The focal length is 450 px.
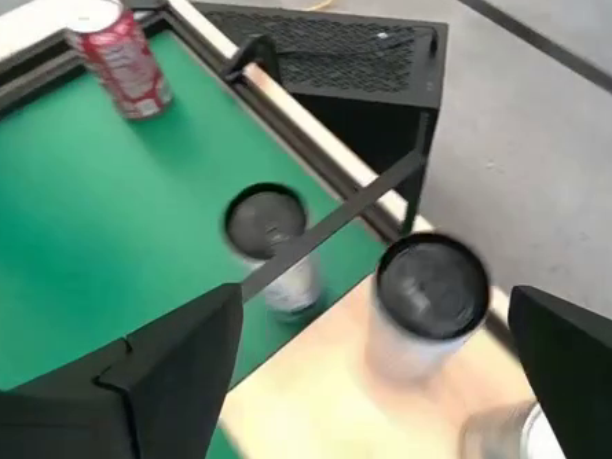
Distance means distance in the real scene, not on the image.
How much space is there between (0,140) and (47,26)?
0.178 meters

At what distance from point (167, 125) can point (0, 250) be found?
0.213m

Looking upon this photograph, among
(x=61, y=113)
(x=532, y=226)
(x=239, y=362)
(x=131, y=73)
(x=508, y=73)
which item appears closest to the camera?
(x=239, y=362)

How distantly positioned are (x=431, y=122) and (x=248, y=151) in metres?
0.528

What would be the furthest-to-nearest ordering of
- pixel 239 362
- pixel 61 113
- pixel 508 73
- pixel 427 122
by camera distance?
pixel 508 73 > pixel 427 122 > pixel 61 113 > pixel 239 362

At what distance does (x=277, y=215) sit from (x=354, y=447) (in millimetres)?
176

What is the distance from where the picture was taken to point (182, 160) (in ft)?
1.639

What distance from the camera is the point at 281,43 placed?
3.150ft

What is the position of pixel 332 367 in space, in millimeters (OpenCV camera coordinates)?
(20, 106, 341)

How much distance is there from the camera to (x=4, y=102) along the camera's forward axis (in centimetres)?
54.6

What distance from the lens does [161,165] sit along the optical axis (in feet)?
1.637

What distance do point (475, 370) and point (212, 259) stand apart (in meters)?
0.255

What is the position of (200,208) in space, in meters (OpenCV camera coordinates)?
(-0.108, -0.022, 0.468)

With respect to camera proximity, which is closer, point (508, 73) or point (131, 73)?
point (131, 73)

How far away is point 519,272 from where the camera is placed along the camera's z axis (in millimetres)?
1248

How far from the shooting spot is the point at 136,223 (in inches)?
18.52

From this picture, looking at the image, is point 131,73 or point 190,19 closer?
point 131,73

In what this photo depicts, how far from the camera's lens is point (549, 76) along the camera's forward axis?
1.566m

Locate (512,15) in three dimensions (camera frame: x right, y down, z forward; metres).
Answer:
(0.825, -0.855, 1.720)

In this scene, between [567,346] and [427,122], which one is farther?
[427,122]

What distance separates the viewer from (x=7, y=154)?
526 millimetres

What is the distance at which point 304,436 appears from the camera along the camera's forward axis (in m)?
0.323

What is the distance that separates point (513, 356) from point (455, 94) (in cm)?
143.3
